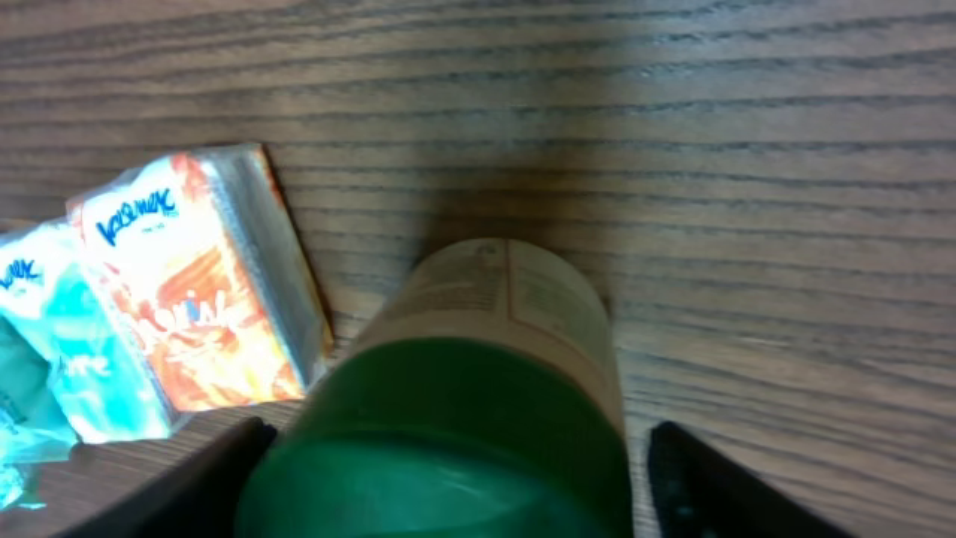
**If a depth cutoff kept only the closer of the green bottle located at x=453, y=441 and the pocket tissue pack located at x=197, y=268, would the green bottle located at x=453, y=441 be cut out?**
No.

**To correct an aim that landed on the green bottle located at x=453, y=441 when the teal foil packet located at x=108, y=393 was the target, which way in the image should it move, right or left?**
Left.

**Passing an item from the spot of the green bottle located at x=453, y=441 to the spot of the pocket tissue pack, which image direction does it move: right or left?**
Left.

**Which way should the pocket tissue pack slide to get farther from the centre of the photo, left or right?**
Left.

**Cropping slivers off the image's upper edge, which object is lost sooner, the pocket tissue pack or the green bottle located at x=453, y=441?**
The pocket tissue pack.

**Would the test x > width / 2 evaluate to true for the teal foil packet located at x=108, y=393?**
No.

